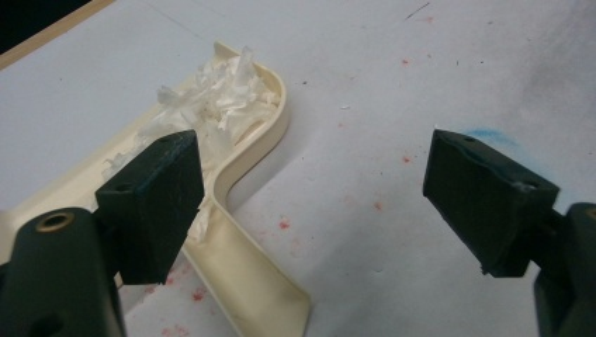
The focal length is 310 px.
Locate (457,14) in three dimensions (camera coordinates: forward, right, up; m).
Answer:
(0.201, 0.106, 0.102)

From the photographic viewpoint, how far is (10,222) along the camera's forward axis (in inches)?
7.48

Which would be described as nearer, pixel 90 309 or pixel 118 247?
pixel 90 309

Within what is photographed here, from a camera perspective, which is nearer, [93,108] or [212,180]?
[212,180]

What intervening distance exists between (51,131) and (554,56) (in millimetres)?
337

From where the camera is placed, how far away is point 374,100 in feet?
0.583

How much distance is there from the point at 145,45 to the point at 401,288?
0.910 ft

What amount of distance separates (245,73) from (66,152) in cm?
14.6

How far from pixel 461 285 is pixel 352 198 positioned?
0.057 meters

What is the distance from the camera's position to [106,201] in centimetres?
6.9

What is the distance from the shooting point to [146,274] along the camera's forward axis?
75 millimetres

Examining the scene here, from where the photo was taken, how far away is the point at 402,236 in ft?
0.438

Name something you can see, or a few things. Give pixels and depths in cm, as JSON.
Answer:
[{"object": "handle", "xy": [246, 280], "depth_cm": 13.8}]

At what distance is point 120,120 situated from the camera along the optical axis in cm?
22.0

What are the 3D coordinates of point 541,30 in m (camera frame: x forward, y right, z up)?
(0.177, 0.143, 0.081)

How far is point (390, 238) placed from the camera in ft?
0.441

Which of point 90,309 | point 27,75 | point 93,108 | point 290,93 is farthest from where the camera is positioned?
point 27,75

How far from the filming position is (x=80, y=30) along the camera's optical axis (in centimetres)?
31.3
